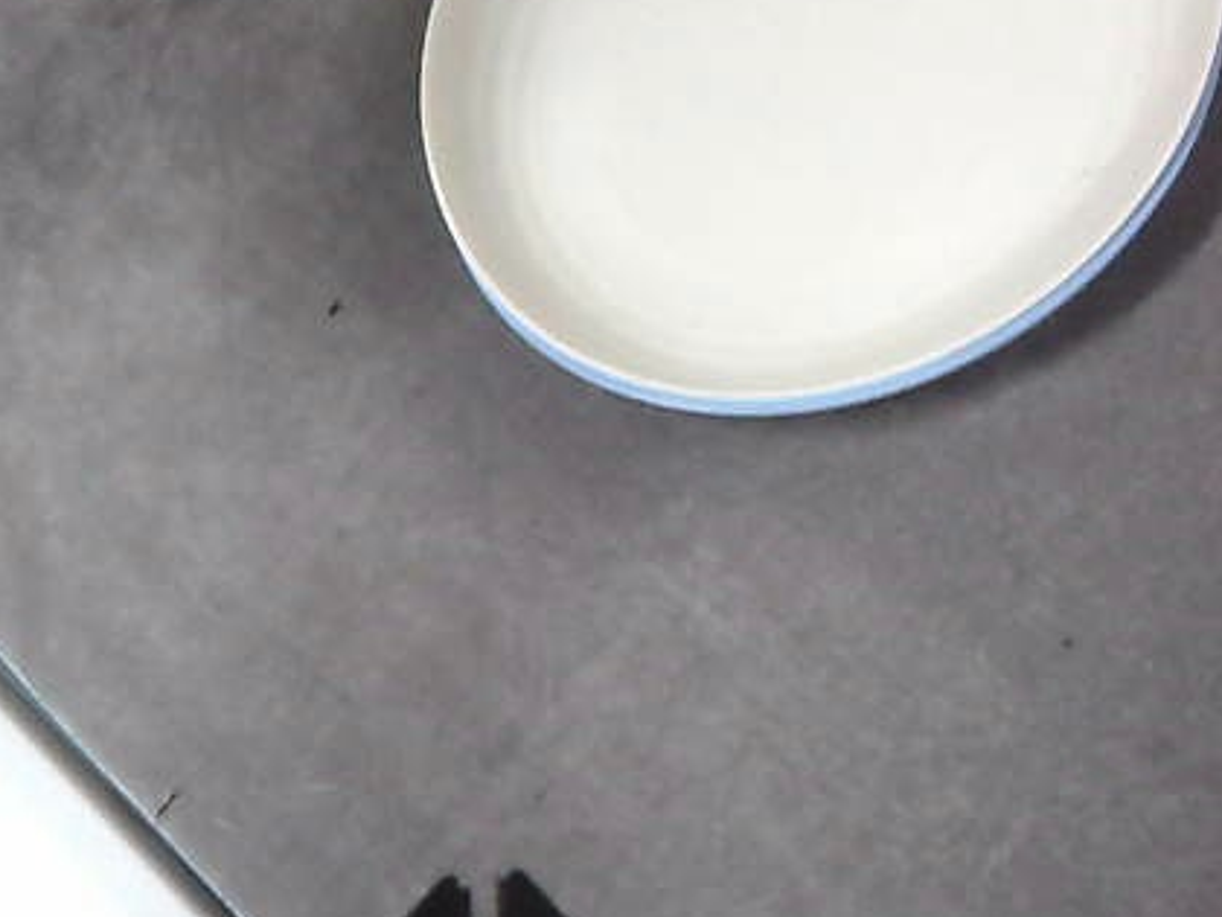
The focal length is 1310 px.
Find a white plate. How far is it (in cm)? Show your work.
Position in the image: (816, 114)
Edges: (426, 163), (1185, 163)
Size in pixels = 1185 − 426 = 759 px
True size ≈ 19.2 cm
Depth = focal length × true size / size in pixels = 1310 × 19.2 / 759 = 33.1 cm
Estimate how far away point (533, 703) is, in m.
0.346
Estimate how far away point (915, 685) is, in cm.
31.2
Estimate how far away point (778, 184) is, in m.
0.353
